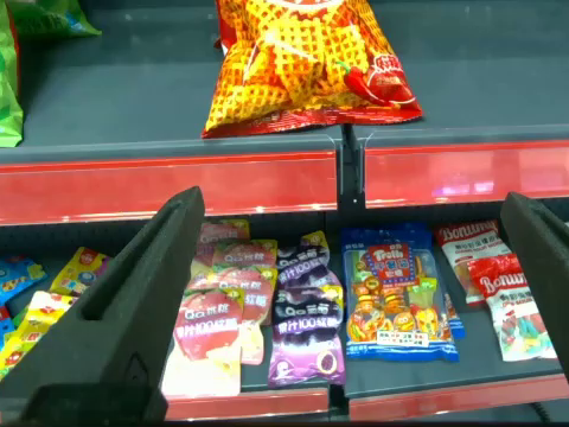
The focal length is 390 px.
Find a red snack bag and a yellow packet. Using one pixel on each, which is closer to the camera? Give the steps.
Red snack bag: at (312, 72), depth ≈ 23.5 cm
Yellow packet: at (49, 306), depth ≈ 60.2 cm
Depths: 23.5 < 60.2
Closer: red snack bag
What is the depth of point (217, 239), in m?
0.690
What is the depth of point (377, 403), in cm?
53.9
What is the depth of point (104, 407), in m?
0.061
